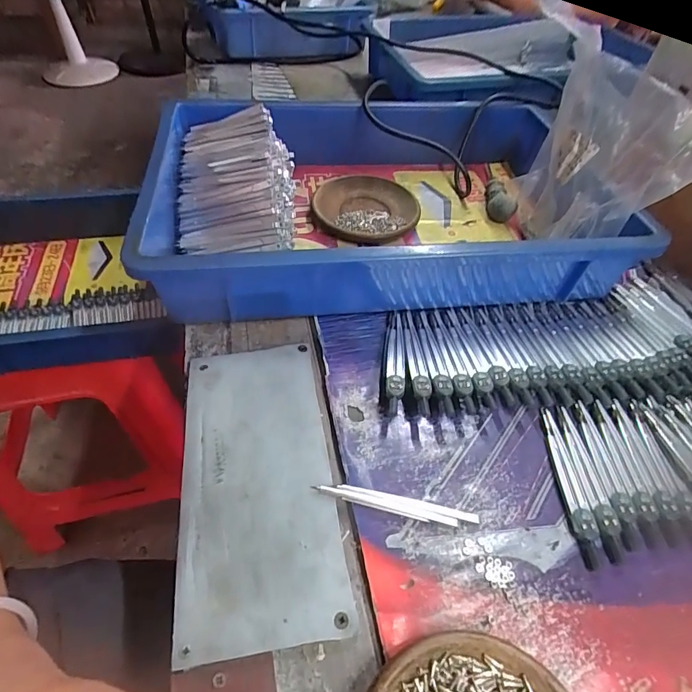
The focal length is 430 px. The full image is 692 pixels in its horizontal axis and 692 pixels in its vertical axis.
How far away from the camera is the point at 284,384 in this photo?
1.084ft

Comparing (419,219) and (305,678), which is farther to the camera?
(419,219)

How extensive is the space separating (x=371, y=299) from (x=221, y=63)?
2.018 feet

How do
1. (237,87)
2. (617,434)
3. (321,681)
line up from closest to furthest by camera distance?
1. (321,681)
2. (617,434)
3. (237,87)

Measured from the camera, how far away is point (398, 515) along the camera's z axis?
275 millimetres

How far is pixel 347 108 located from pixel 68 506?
0.764 metres

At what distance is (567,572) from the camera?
26.3cm

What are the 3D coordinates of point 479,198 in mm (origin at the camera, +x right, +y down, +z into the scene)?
(160, -177, 520)

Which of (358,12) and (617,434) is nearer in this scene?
(617,434)

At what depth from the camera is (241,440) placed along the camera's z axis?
29.9cm

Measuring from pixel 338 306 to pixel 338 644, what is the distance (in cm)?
23.9

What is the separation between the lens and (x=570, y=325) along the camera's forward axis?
382 millimetres

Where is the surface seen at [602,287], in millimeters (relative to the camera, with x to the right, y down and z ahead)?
(247, -56, 419)

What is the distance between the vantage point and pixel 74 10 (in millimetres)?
2027

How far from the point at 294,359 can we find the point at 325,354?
2.6cm

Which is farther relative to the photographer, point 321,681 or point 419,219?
point 419,219

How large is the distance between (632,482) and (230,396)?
286mm

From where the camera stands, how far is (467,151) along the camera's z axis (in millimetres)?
537

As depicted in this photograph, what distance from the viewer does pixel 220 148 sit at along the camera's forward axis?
1.420 ft

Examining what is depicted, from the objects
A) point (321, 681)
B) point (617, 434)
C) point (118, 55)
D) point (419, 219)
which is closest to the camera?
point (321, 681)

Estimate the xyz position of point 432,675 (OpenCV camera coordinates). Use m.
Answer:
(0.043, 0.164, 0.216)

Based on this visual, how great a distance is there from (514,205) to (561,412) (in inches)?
9.84

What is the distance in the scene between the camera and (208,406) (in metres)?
0.311
